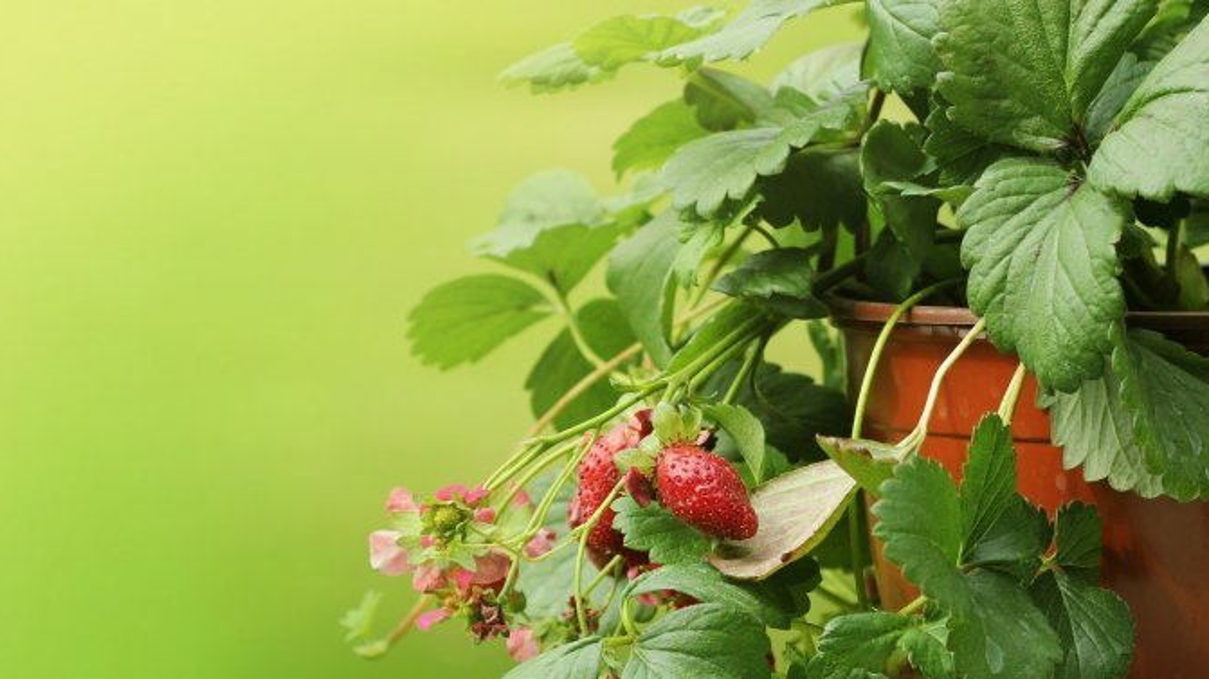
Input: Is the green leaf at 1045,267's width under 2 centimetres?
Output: no
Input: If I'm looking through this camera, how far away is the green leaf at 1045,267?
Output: 0.596 metres
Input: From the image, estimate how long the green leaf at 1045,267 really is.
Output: 0.053 metres
